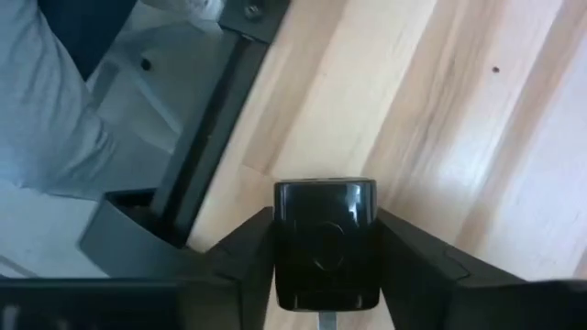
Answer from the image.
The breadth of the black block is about 1.2 inches.
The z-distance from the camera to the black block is 3.5 inches.
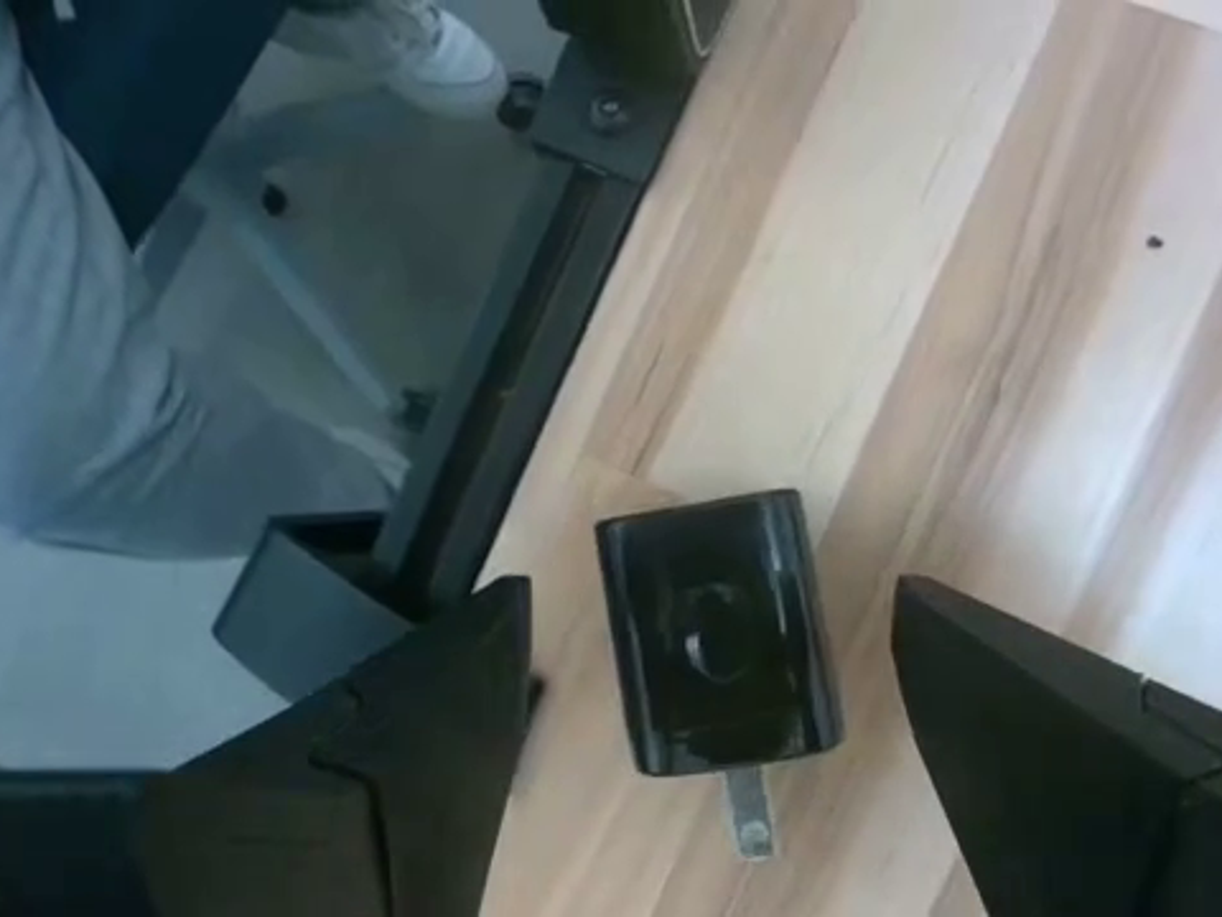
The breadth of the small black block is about 1.2 inches.
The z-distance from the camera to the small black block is 4.6 inches.
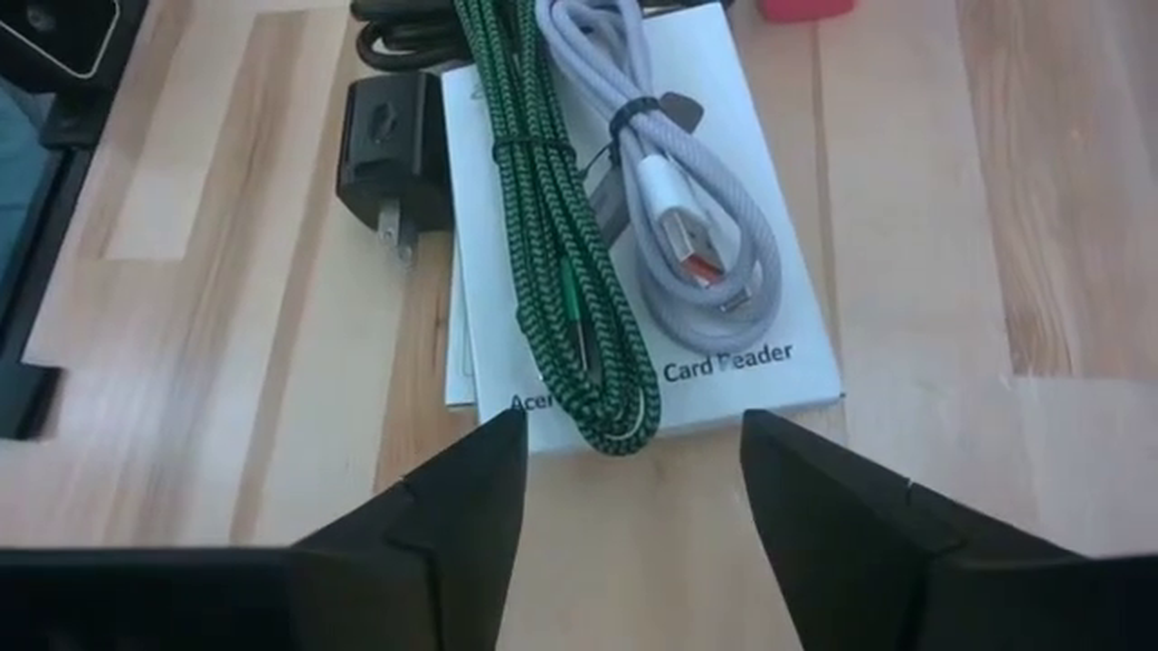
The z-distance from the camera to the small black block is 6.8 inches.
